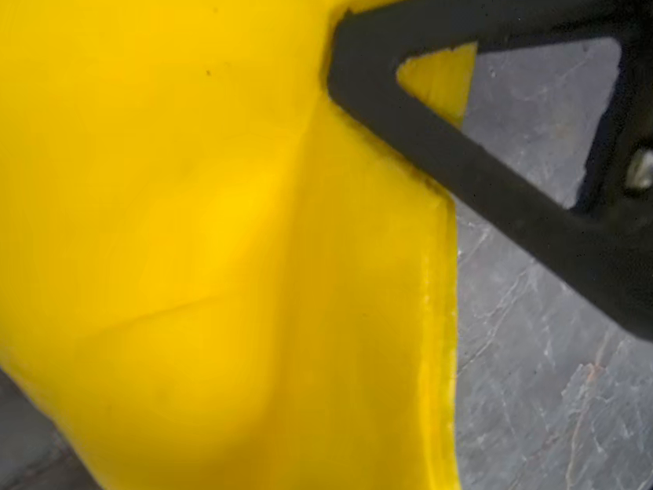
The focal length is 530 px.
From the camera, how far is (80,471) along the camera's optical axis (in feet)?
0.378

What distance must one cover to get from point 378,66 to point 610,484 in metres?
0.247

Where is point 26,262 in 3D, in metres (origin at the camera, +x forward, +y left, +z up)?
(0.089, 0.050, -0.003)

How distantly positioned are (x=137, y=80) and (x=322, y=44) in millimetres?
38

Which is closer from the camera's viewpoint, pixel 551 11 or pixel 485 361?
pixel 551 11

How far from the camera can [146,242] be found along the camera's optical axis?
0.318ft

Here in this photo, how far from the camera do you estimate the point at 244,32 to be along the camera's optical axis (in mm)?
106

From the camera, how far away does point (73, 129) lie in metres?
0.091

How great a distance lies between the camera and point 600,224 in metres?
0.089

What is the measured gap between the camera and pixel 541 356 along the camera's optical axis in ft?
0.713

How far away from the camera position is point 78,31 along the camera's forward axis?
0.092m

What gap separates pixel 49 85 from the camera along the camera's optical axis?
3.53 inches

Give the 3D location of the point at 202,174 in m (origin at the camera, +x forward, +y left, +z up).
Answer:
(0.102, 0.023, 0.012)

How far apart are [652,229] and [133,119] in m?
0.089

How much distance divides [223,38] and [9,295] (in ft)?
0.188

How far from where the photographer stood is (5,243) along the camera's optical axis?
8.8 centimetres

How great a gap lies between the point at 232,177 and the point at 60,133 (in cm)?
3.0

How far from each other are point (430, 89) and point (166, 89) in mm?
52

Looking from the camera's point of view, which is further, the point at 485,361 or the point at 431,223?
the point at 485,361

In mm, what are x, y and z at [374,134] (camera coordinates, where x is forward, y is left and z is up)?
(109, -10, 20)
